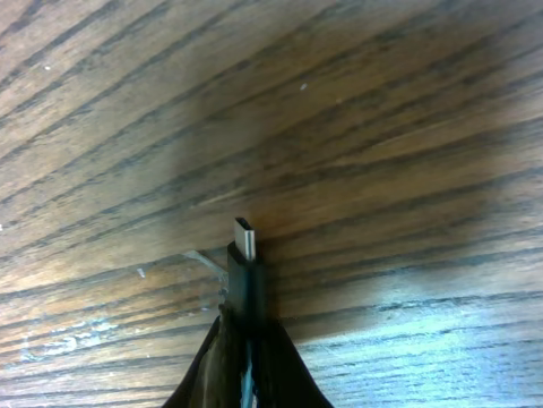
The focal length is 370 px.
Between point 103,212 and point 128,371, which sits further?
point 128,371

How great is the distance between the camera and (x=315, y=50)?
0.070 m

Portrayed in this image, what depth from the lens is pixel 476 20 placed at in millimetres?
63

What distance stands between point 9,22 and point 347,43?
0.074 meters

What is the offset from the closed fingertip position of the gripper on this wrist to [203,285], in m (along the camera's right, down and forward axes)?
(-0.015, -0.014, 0.000)

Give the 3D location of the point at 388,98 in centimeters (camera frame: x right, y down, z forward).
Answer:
(2.2, -2.0, 7.0)

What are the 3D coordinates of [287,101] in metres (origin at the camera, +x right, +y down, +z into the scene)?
(0.003, -0.021, 0.074)

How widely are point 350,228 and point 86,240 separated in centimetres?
6.9

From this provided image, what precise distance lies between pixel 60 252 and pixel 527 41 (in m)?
0.116

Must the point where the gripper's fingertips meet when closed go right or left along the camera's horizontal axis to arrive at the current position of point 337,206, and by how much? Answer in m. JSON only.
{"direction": "right", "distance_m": 0.017}

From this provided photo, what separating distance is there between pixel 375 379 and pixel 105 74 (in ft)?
0.323

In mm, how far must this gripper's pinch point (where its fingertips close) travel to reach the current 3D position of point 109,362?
53

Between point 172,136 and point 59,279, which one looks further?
point 59,279

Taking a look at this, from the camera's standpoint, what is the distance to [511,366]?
0.284ft

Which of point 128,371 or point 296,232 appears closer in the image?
point 296,232

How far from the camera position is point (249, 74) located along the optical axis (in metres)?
0.073

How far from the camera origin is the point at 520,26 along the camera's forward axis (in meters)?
0.062

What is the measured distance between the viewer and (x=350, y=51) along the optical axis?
69 millimetres

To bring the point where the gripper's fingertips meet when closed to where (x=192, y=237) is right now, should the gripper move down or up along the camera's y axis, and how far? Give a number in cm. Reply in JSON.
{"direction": "up", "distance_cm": 2.6}

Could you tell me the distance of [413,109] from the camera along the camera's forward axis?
7.0cm

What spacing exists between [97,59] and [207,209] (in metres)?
0.041

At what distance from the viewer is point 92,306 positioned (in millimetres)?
106

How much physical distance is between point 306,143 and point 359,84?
0.015 meters

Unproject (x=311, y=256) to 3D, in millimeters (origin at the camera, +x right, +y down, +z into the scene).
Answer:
(9, 12, 86)

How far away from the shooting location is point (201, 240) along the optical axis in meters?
0.090
